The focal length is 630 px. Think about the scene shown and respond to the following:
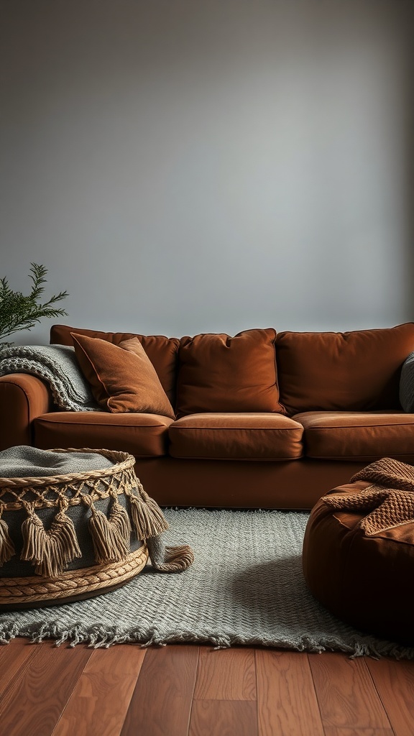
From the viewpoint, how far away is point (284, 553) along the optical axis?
212cm

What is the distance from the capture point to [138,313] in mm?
3842

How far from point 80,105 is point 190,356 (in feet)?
5.80

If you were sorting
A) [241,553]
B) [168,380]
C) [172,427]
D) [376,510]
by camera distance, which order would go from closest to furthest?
[376,510] → [241,553] → [172,427] → [168,380]

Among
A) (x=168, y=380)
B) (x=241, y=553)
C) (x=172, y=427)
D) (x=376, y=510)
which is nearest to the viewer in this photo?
(x=376, y=510)

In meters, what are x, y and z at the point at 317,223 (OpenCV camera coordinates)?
(0.67, -0.87, 3.79)

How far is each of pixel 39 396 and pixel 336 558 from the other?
1.66m

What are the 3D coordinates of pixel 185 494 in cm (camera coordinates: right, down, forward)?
(-9, 55, 273)

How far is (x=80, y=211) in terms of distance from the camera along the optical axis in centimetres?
388

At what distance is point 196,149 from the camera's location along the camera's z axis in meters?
3.83

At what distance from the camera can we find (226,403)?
3.26m

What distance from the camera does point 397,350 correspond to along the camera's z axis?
331 centimetres

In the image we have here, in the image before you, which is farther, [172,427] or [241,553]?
[172,427]

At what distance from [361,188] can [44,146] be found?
1965 millimetres

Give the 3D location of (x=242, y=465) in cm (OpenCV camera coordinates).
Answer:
(15, 42, 271)

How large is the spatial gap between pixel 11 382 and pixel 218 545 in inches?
45.0

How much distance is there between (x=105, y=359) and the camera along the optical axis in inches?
118

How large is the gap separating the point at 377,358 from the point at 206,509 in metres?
1.25

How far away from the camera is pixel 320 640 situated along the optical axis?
1453 millimetres

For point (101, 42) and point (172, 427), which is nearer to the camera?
point (172, 427)

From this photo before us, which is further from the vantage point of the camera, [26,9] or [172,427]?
[26,9]

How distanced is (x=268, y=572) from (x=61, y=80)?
3286mm

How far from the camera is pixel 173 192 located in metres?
3.84
